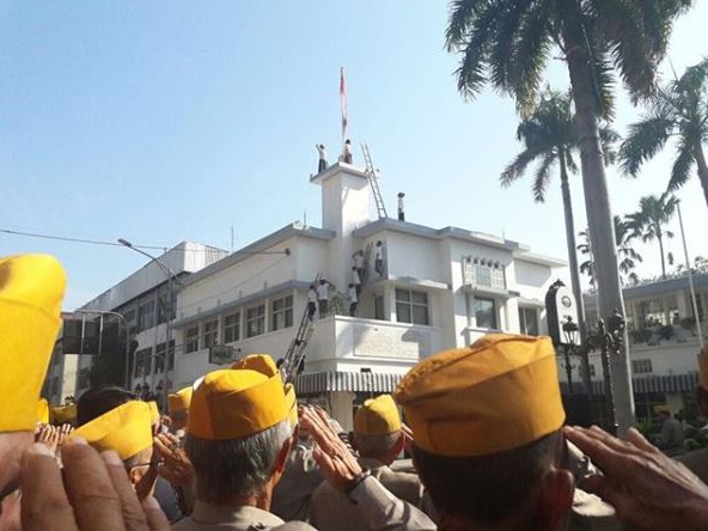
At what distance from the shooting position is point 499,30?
14.6 metres

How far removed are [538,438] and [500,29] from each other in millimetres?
14917

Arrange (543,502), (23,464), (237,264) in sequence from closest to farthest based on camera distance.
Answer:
(23,464), (543,502), (237,264)

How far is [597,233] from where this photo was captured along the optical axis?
12.3 metres

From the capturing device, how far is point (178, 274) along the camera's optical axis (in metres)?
28.6

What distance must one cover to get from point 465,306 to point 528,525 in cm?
2037

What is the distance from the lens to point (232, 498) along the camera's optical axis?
1.96 meters

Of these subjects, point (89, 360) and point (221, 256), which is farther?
point (89, 360)

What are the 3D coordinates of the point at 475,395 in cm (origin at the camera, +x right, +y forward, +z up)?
(26, 132, -28)

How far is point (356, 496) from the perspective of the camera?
217cm

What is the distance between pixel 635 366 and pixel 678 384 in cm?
262

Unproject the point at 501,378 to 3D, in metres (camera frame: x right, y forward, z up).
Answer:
(0.32, 1.34, -0.25)

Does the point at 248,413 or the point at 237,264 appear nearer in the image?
the point at 248,413

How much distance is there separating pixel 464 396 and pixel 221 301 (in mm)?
22981

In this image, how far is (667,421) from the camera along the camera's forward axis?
43.1ft

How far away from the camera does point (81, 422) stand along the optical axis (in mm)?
3571

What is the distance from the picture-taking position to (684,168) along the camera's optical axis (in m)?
22.9

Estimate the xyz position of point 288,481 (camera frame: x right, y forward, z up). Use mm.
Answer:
(-365, 3427, -1209)

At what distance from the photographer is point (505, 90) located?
15004mm

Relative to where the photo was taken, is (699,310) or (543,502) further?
(699,310)

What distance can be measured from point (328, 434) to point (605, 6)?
14219 millimetres

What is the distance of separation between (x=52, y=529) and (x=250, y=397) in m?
1.17

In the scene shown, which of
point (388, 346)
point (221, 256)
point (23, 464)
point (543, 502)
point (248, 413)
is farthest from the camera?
point (221, 256)
